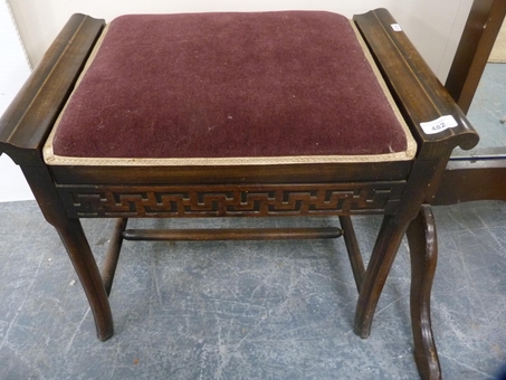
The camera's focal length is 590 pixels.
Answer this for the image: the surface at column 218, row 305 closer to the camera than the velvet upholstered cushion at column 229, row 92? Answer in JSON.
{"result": false}
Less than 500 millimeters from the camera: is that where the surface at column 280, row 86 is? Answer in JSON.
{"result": false}
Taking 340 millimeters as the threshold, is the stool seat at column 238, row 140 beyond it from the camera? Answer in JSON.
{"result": true}
